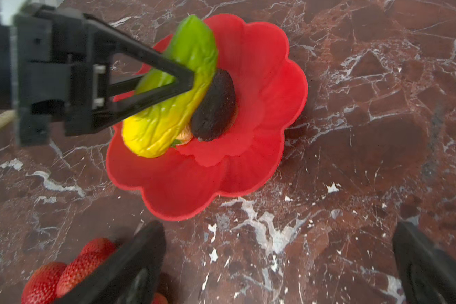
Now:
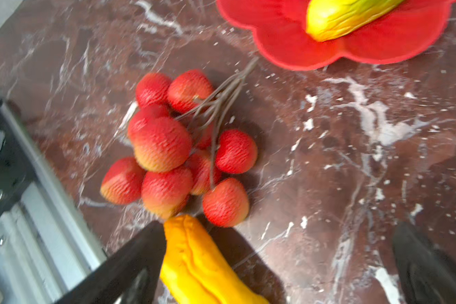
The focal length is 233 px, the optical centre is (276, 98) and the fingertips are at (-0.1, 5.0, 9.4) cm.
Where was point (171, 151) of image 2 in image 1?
out of view
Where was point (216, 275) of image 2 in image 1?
out of view
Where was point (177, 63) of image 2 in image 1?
[80, 231]
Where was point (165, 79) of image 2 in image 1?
[56, 269]
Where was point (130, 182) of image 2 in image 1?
out of view
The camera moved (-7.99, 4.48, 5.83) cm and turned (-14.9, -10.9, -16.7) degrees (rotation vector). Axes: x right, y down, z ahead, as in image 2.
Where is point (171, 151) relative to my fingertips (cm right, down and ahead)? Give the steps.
Same point in image 1: out of view, so can't triangulate
Estimated depth ≈ 16.8 cm
Right of the camera ≈ -7.5 cm
Down from the camera ≈ 3.6 cm
From the fingertips = (right, down, depth) − fingertips = (-7.5, 3.6, 16.8) − (-0.1, 5.0, 9.4) = (-7.4, -1.4, 7.4) cm
Between the fingers? no
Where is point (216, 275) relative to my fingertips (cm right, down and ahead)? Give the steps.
Same point in image 1: out of view, so can't triangulate
Estimated depth ≈ 17.8 cm
Right of the camera ≈ -4.6 cm
Down from the camera ≈ 12.7 cm
From the fingertips = (right, down, depth) − fingertips = (-4.6, 12.7, 17.8) − (-0.1, 5.0, 9.4) = (-4.5, 7.7, 8.4) cm
Between the fingers? no
